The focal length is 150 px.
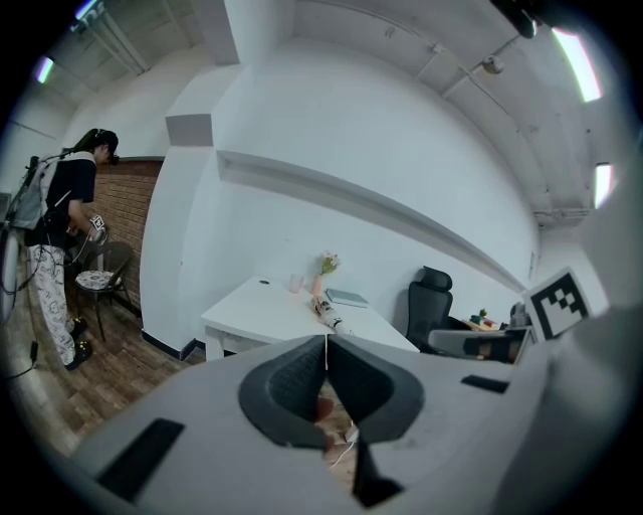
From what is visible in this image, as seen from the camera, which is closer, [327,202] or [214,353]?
[214,353]

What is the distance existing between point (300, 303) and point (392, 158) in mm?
1094

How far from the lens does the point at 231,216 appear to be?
0.93 meters

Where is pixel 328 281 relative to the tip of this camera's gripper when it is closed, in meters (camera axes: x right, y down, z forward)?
(0.033, 0.113, 0.945)

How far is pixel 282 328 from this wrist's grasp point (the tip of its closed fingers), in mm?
435

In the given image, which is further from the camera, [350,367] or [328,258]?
[328,258]

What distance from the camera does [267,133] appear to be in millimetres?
758

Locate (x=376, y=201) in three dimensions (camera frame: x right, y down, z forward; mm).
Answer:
(391, -405, 1026)

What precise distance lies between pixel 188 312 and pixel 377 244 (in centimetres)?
147.7

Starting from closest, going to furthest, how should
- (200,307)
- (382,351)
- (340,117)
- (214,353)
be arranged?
(382,351) → (214,353) → (340,117) → (200,307)

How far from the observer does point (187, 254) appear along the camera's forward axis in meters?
0.77

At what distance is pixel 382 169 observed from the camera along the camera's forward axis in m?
0.88

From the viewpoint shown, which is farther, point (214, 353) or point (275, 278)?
point (275, 278)

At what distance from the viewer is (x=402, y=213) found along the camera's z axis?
1.07 m

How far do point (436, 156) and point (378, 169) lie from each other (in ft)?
2.07

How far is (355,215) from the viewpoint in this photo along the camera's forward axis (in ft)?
3.41

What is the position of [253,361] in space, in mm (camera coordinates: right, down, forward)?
(-35, 53, 64)

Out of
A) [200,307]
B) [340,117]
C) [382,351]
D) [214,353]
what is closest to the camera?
[382,351]

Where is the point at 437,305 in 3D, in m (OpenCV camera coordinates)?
(0.960, 0.398, 1.054)

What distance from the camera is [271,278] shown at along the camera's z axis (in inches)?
39.46

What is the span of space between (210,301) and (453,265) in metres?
2.15

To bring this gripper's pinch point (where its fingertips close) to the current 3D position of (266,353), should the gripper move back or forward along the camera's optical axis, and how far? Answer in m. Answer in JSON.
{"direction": "back", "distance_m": 0.036}

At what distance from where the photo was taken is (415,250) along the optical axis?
3.714 feet

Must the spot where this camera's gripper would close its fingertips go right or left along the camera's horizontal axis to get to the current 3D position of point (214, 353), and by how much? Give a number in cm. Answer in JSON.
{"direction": "left", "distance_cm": 39.8}

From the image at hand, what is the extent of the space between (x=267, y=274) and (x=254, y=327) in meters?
0.60

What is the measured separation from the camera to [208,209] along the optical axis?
0.87 m

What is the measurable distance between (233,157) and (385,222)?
116.6 centimetres
